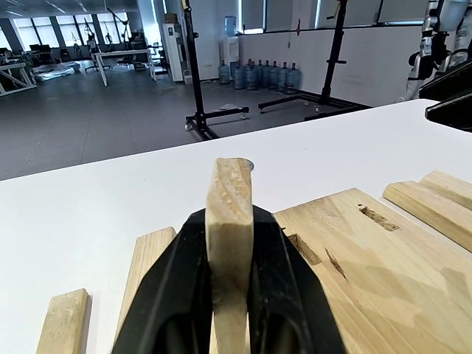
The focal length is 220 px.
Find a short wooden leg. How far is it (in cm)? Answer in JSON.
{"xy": [230, 198], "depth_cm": 6.8}
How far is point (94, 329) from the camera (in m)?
0.169
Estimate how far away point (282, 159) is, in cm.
38.1
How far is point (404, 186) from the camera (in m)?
0.265
